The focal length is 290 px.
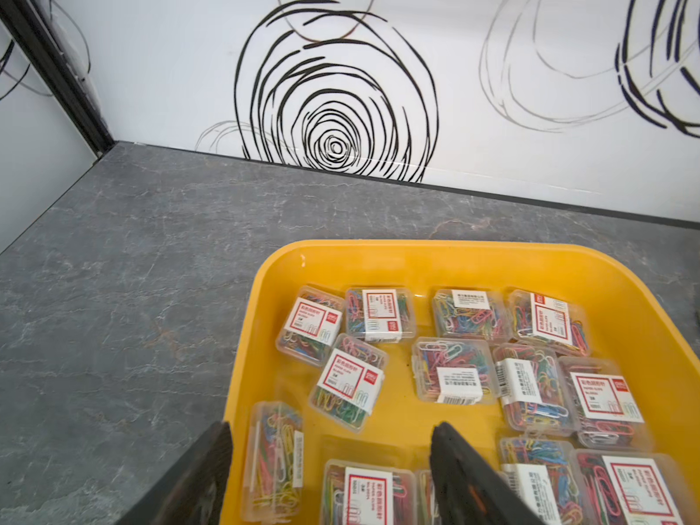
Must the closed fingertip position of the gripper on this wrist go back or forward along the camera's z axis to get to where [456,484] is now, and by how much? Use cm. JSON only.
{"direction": "back", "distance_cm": 1.8}

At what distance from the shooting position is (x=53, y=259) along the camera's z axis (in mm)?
346

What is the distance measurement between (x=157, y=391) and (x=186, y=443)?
57 mm

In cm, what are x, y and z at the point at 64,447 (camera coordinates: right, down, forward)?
(-25.0, 15.2, 23.9)

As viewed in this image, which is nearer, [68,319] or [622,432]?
[622,432]

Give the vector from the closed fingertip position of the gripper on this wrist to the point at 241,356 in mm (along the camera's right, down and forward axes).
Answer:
(-78, 16, 125)

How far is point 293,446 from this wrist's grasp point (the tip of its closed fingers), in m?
0.159

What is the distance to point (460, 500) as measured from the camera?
75 millimetres

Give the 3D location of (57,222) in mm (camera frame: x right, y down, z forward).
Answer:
(-405, -52, 380)

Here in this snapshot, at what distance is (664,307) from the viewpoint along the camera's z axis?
355 mm

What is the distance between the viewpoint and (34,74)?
0.412m

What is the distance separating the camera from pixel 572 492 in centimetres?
22.9

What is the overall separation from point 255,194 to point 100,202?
224mm

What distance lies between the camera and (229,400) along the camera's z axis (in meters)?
0.201

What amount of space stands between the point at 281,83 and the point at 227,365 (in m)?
0.368

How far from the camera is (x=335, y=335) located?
0.283m

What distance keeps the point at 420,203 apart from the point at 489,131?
12.9 cm

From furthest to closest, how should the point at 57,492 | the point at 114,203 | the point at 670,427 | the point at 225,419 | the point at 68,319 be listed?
the point at 114,203
the point at 68,319
the point at 670,427
the point at 57,492
the point at 225,419

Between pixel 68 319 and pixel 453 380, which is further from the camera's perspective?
pixel 68 319

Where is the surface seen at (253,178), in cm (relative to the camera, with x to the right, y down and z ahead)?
(-15.1, -12.3, 45.0)

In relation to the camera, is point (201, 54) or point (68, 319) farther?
point (201, 54)

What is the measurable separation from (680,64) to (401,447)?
474 millimetres

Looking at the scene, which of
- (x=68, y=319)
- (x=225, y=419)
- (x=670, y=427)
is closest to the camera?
(x=225, y=419)

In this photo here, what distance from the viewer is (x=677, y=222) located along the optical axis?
44.9 cm

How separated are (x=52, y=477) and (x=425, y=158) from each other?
1.773 ft

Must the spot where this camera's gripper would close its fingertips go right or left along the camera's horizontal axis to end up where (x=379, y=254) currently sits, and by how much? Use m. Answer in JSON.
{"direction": "right", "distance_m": 0.035}

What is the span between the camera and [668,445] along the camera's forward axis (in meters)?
0.246
